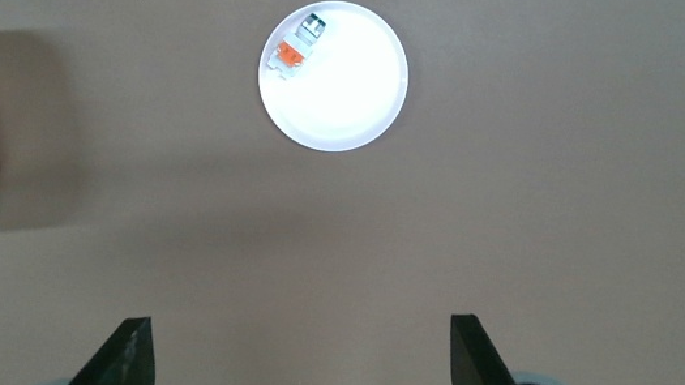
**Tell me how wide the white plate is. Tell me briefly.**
The white plate: about 18.6 cm.

